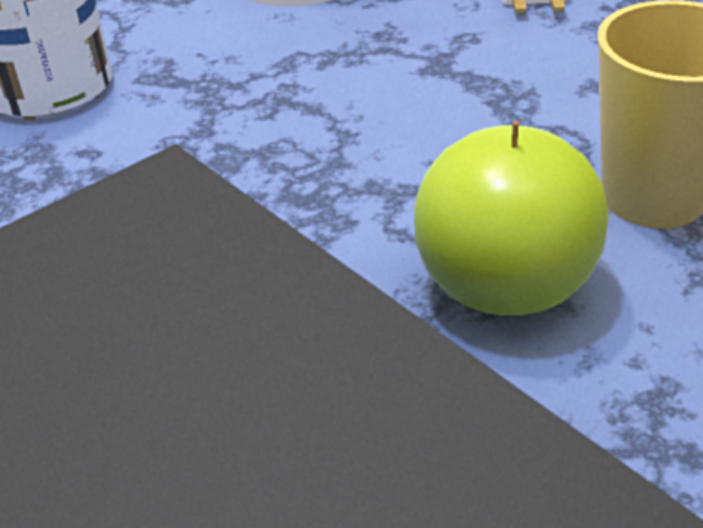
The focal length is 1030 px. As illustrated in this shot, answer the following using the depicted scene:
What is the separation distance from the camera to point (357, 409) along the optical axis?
30.2 centimetres

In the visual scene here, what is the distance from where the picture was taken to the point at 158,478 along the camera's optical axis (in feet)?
0.940

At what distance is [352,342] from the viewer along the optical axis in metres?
0.323

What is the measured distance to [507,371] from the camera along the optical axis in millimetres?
387

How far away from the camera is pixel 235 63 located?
0.576 metres

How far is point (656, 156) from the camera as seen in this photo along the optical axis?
41.8cm

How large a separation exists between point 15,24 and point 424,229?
243 mm

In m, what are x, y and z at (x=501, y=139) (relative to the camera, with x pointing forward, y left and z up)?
(0.383, -0.056, 0.046)

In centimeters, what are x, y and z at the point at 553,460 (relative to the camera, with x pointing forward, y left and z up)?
(28.3, -5.6, -5.5)

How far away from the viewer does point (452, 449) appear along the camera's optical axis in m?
0.288

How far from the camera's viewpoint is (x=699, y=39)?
0.440 meters
